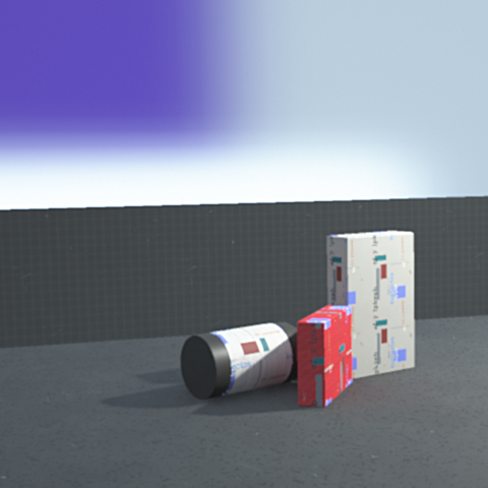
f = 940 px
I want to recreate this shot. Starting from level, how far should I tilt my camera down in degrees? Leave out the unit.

5

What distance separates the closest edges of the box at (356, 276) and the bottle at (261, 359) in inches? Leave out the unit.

0.2

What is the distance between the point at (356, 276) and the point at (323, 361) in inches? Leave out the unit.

4.7

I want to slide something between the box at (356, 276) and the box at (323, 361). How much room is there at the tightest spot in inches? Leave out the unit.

0.3

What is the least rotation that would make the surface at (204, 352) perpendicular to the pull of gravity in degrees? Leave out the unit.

90

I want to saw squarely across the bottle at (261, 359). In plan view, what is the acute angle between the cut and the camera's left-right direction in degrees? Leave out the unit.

53

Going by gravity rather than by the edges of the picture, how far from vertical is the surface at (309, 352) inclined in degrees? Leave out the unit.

0

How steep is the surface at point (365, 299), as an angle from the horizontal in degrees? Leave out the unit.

90

